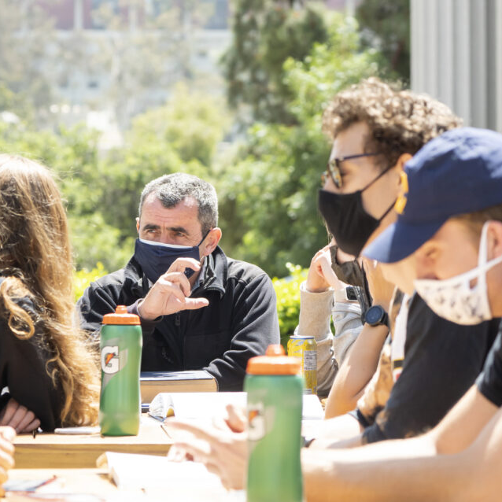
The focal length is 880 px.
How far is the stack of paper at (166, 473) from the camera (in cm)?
221.9
